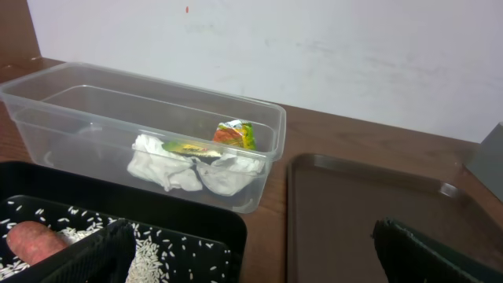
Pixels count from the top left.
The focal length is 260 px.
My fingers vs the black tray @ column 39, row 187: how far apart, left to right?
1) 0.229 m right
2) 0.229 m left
2) 0.229 m left
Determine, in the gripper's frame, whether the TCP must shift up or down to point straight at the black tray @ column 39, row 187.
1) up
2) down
2) down
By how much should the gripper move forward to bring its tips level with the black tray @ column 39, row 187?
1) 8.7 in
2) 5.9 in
2) 5.9 in
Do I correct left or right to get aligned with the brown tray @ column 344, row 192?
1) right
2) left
1) right
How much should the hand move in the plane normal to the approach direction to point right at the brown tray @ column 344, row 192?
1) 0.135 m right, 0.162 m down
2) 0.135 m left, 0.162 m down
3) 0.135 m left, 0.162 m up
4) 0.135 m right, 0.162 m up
1) 0.135 m right, 0.162 m down
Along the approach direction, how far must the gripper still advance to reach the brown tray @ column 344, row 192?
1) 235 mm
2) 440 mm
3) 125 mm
1) 235 mm
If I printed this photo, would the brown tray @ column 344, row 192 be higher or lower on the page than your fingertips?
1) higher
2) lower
1) higher
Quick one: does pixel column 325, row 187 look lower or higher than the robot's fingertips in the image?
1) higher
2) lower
1) higher
